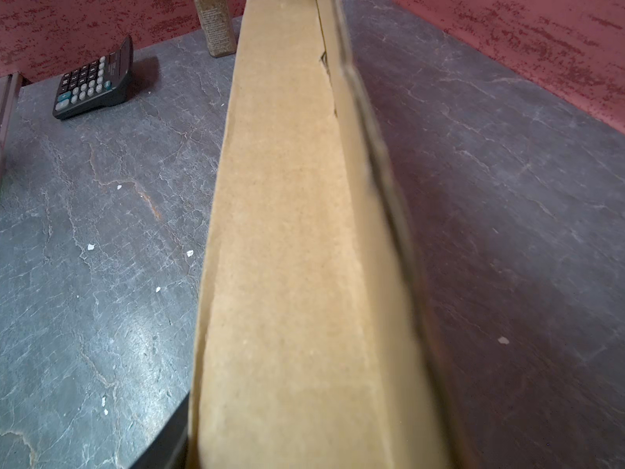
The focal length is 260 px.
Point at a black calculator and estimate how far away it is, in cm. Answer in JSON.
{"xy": [92, 86], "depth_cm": 41.8}
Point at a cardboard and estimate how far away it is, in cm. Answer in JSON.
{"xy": [318, 389], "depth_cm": 6.5}
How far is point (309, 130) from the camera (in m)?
0.117
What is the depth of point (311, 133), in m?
0.116
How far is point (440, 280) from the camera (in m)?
0.237
